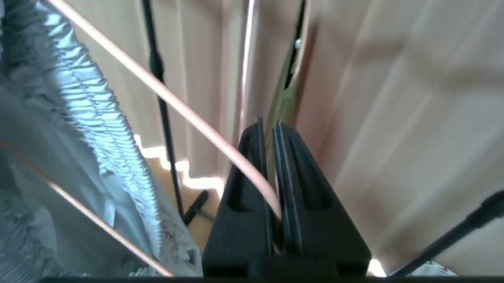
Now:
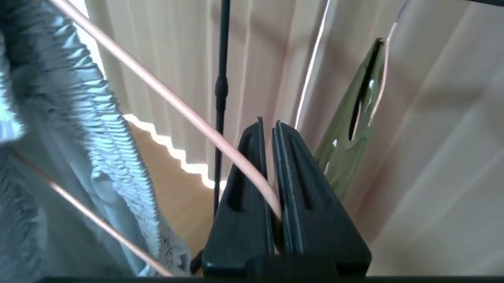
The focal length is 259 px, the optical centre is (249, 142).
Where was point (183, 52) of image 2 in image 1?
[113, 29]
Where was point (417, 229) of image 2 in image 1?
[368, 175]
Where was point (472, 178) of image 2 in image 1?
[408, 122]
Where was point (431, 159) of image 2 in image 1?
[372, 110]
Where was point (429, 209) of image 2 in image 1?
[376, 156]
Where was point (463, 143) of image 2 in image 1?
[397, 91]
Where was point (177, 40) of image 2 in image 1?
[103, 16]
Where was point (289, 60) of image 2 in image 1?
[226, 27]
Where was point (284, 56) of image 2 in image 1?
[221, 22]
